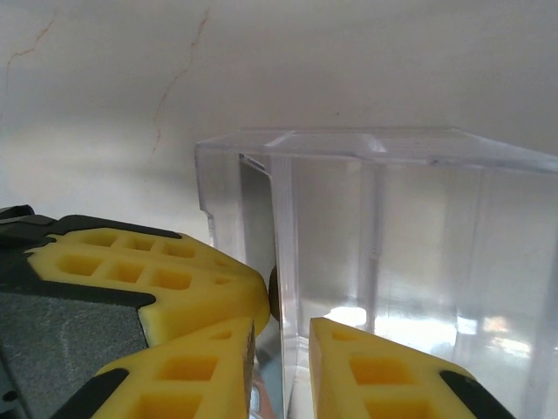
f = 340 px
(1) Need the farther of the spot at pixel (x=312, y=214) and the spot at pixel (x=435, y=24) from the camera.
1: the spot at pixel (x=435, y=24)
2: the spot at pixel (x=312, y=214)
Solution: 2: the spot at pixel (x=312, y=214)
(2) Find the distance between the spot at pixel (x=380, y=60) and the camera.
1: 7 centimeters
2: 4 centimeters
3: 12 centimeters
Solution: 3: 12 centimeters
(3) Which object, the spot at pixel (x=119, y=100) or the spot at pixel (x=479, y=257), has more distance to the camera?
1: the spot at pixel (x=119, y=100)
2: the spot at pixel (x=479, y=257)
Solution: 1: the spot at pixel (x=119, y=100)
(4) How far does the spot at pixel (x=119, y=100) sit from the spot at pixel (x=312, y=214)?
1: 4 centimeters
2: 13 centimeters
3: 7 centimeters
Solution: 2: 13 centimeters
(5) What's the camera's distance to the spot at pixel (x=419, y=220)?
1: 13 centimeters
2: 7 centimeters
3: 4 centimeters
4: 3 centimeters
Solution: 1: 13 centimeters
(6) Compute the depth of the spot at pixel (x=392, y=22) in camera coordinates.
1: 24 centimeters
2: 11 centimeters
Solution: 2: 11 centimeters
